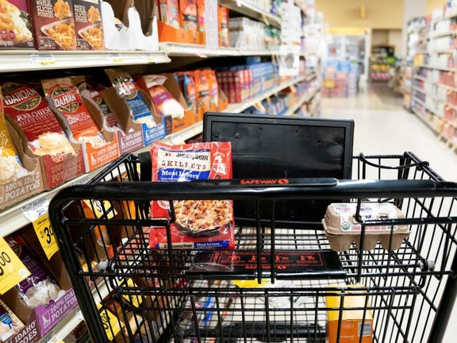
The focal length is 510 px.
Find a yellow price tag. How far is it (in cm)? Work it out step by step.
Location: (46, 235)
Opposite edges: (40, 217), (51, 256)
Apparent span = sqrt((51 - 40)^2 + (256 - 217)^2) = 41 px
Actual span: about 12.0 cm
Depth = focal length * actual span / apparent span = 510 * 12.0 / 41 = 149.3 cm
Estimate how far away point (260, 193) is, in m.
1.020
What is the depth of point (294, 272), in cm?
114.9
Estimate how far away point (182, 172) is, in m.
1.327
